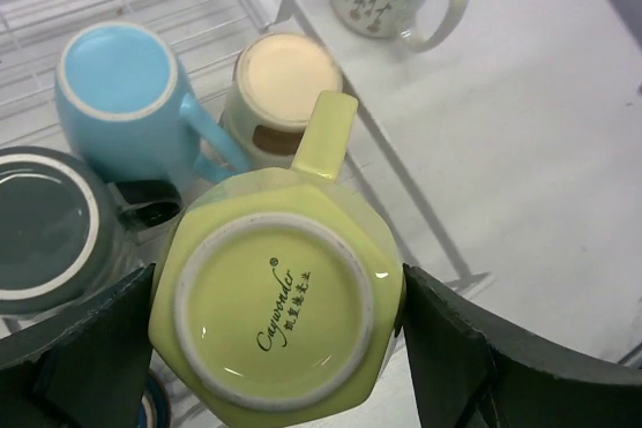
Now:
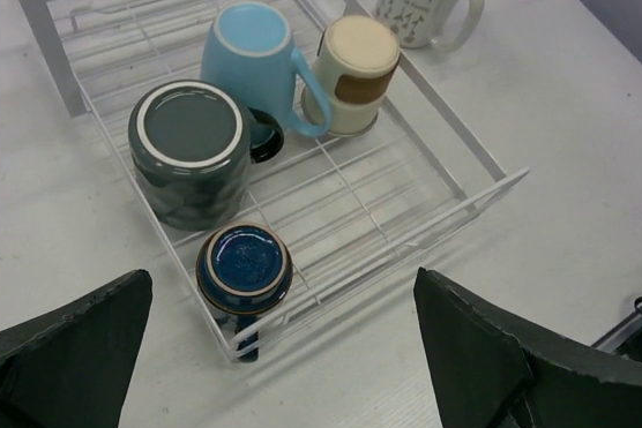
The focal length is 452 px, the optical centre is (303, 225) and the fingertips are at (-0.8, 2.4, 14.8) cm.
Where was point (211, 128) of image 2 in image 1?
[51, 235]
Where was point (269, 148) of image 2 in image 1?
[163, 208]
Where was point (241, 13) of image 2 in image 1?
[100, 46]
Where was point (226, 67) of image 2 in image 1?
[84, 130]
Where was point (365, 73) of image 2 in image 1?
[287, 126]
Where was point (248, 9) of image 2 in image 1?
[110, 39]
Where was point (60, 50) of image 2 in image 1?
out of view
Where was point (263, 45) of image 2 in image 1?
[134, 101]
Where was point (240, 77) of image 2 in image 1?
[102, 145]
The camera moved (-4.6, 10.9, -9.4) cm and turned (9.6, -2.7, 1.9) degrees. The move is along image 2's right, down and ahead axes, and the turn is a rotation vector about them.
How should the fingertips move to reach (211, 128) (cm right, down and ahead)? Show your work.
Match in image 1: (51, 235)
Lens distortion: small
With the camera's turn undone = (51, 235) rotated by (-9.6, 2.7, -1.9) degrees = (75, 319)
Disparity in y = 319 − 128 = 191 px
Pixels from centre = 319 − 225 = 94 px
Depth = (focal length × move down − pixels from centre × move ahead) / disparity = (452 × 10.9 − 94 × (-9.4)) / 191 = (4926.8 − (-883.6)) / 191 = 5810.4 / 191 = 30.4 cm
Right of the camera = (x − centre x) × depth / focal length = (211 − 303) × 30.4 / 452 = -6.2 cm
Down from the camera = (y − centre y) × depth / focal length = (128 − 225) × 30.4 / 452 = -6.5 cm
From the fingertips = (right, down, depth) − fingertips = (-6.2, -6.5, 30.4) − (-0.8, 2.4, 14.8) = (-5.4, -8.9, 15.6) cm
Between the fingers? no
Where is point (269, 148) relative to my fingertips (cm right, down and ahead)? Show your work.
Match in image 1: (163, 208)
Lens distortion: small
With the camera's turn undone = (163, 208) rotated by (-9.6, 2.7, -1.9) degrees = (186, 288)
Disparity in y = 288 − 148 = 140 px
Pixels from centre = 288 − 225 = 63 px
Depth = (focal length × move down − pixels from centre × move ahead) / disparity = (452 × 10.9 − 63 × (-9.4)) / 140 = (4926.8 − (-592.2)) / 140 = 5519 / 140 = 39.4 cm
Right of the camera = (x − centre x) × depth / focal length = (269 − 303) × 39.4 / 452 = -3.0 cm
Down from the camera = (y − centre y) × depth / focal length = (148 − 225) × 39.4 / 452 = -6.7 cm
From the fingertips = (right, down, depth) − fingertips = (-3.0, -6.7, 39.4) − (-0.8, 2.4, 14.8) = (-2.2, -9.1, 24.6) cm
Between the fingers? no
